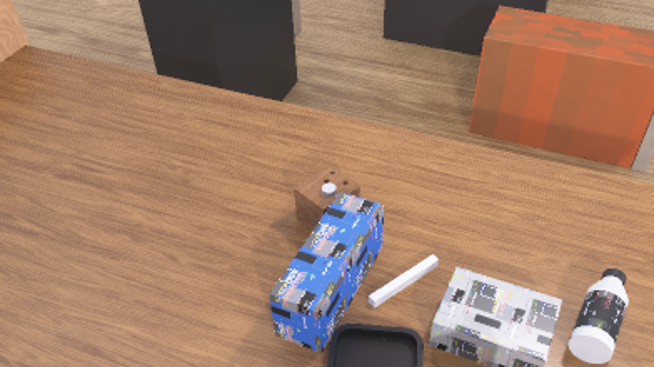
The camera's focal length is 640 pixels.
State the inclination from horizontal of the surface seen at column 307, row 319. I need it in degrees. 90 deg
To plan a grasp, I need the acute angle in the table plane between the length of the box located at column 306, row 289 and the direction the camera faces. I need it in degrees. 28 deg
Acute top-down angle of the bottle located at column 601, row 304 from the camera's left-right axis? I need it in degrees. 60 deg
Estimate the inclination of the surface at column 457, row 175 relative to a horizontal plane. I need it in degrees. 0 deg
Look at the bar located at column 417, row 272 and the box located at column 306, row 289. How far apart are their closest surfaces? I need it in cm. 2.1 cm
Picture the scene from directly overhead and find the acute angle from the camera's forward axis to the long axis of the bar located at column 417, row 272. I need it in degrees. 54 deg
